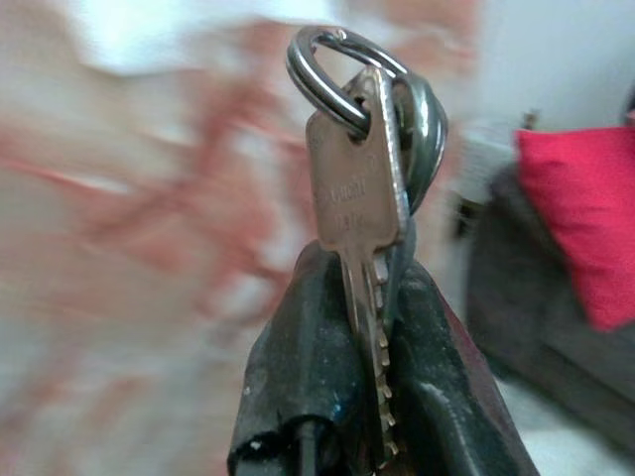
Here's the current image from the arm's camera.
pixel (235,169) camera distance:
13.9 cm.
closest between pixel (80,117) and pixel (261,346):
Pixel (261,346).
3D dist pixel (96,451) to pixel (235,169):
12.1 cm.
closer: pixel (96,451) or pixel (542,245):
Pixel (96,451).
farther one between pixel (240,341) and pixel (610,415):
Pixel (610,415).
